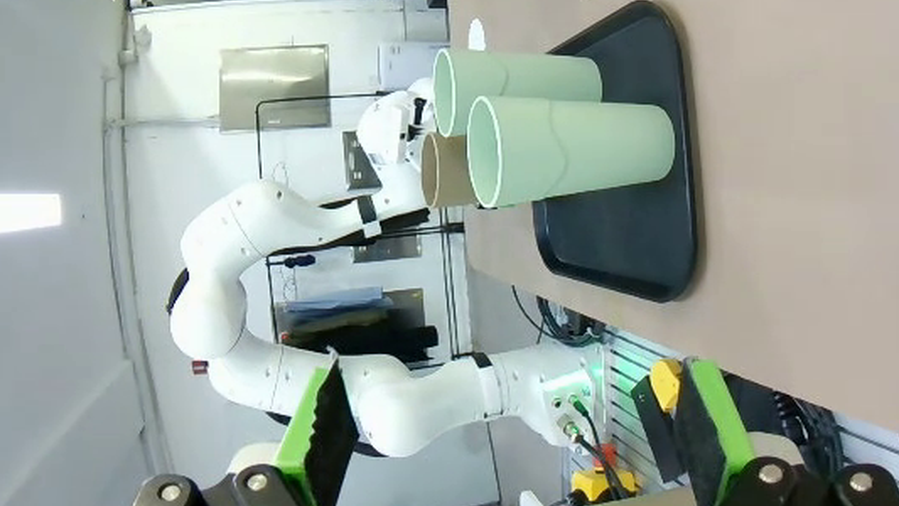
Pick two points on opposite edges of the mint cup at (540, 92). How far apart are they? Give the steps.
True span ≈ 16.7 cm
Opposite edges: (436, 92), (601, 92)
Apparent span = 601 − 436 = 165 px
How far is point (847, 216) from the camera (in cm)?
32.8
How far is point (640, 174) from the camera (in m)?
0.496
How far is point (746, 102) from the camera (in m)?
0.408
